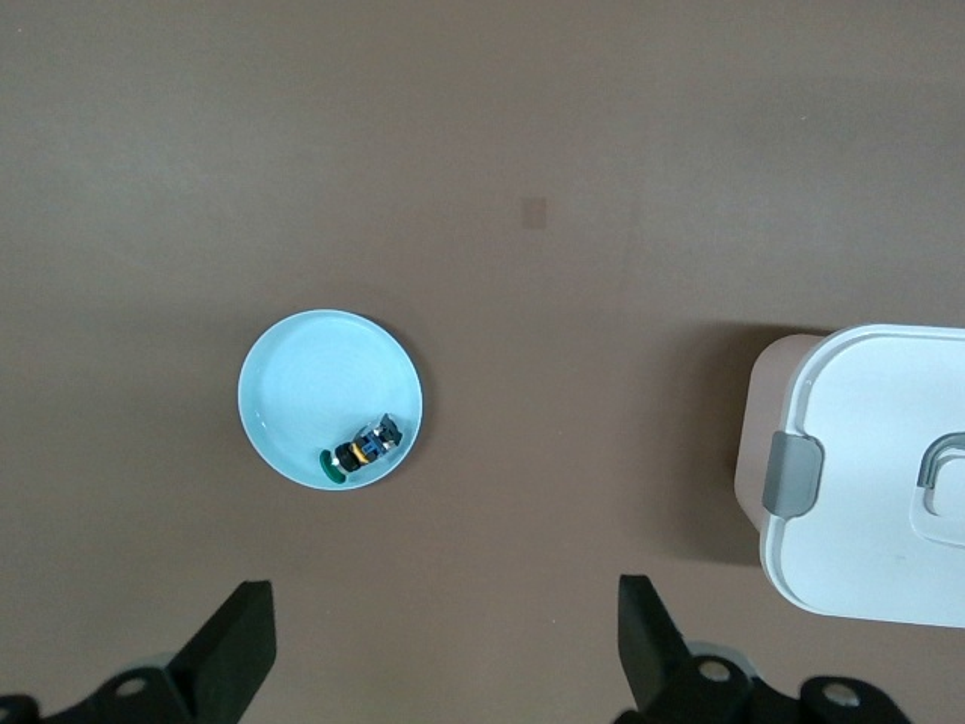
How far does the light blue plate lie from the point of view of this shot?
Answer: 59.0 cm.
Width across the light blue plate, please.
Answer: 18.4 cm
